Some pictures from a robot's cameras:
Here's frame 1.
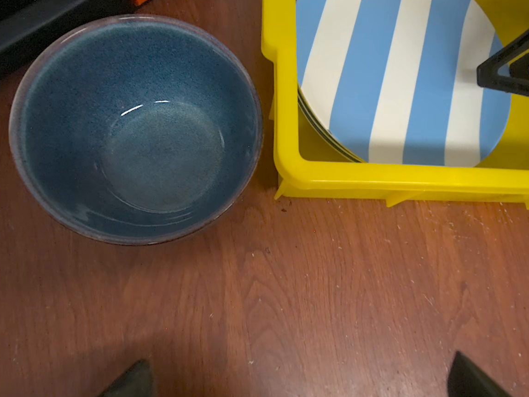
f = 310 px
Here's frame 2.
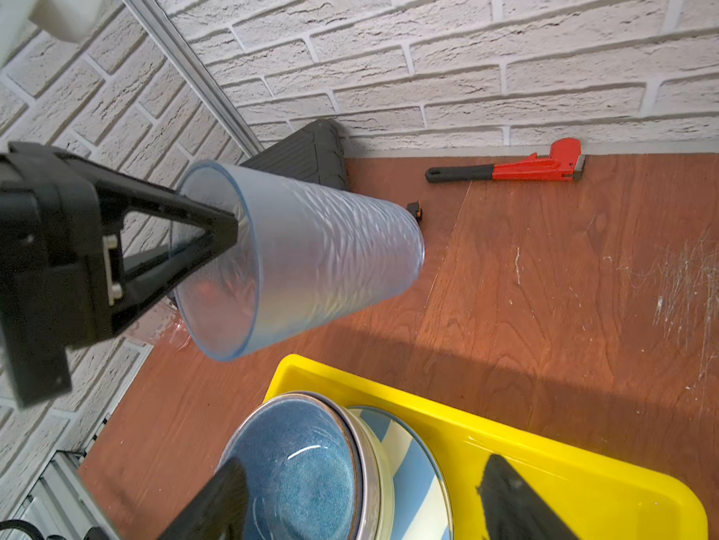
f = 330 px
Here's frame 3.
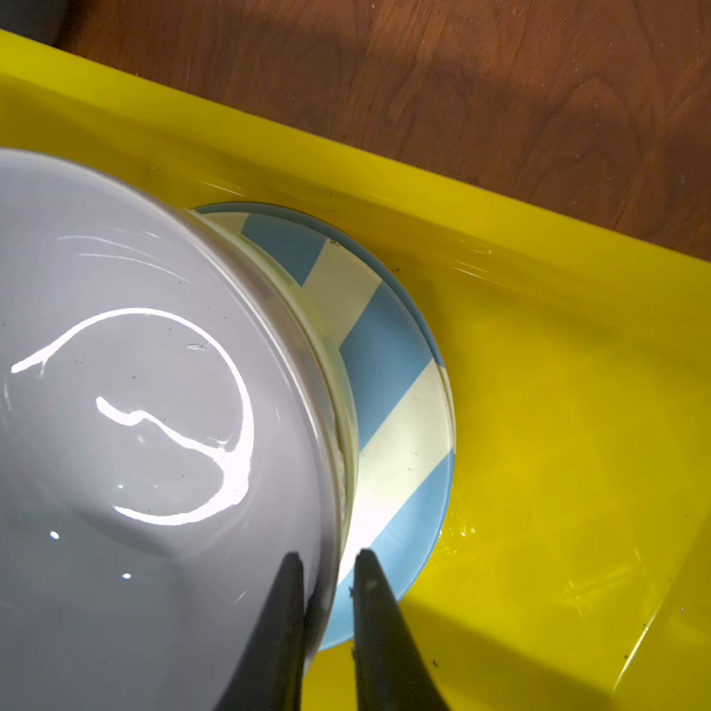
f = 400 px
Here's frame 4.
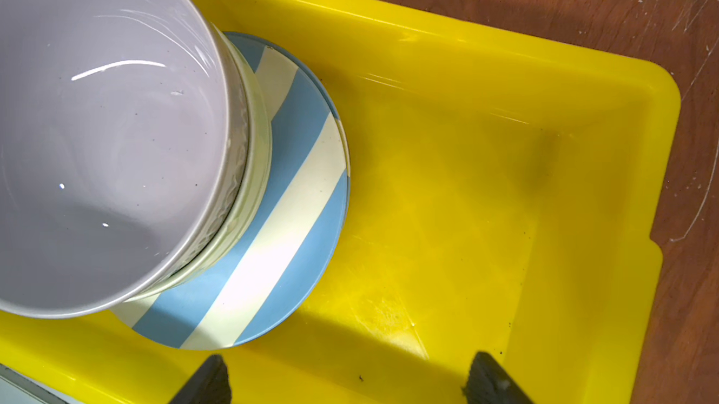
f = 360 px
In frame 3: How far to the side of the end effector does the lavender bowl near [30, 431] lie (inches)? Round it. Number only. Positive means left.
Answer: 4
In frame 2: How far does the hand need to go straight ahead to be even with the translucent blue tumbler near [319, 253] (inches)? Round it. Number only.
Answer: 3
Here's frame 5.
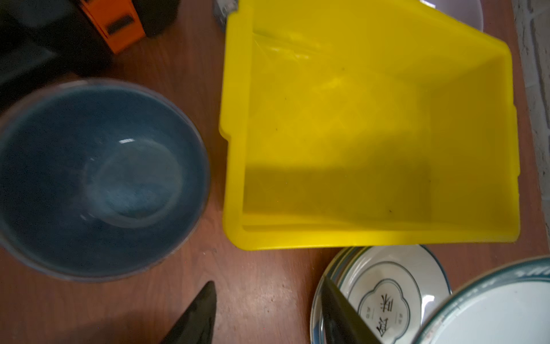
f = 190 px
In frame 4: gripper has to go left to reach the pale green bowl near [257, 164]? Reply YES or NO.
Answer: YES
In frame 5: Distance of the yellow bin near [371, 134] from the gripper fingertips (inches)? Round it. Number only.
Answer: 11
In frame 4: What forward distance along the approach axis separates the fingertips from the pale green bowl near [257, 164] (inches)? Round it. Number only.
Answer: 4
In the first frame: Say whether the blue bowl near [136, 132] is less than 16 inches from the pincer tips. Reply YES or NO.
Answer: YES
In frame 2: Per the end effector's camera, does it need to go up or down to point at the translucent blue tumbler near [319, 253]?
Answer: up
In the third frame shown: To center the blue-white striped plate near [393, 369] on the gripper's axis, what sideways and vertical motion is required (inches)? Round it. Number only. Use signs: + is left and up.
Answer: -1, 0
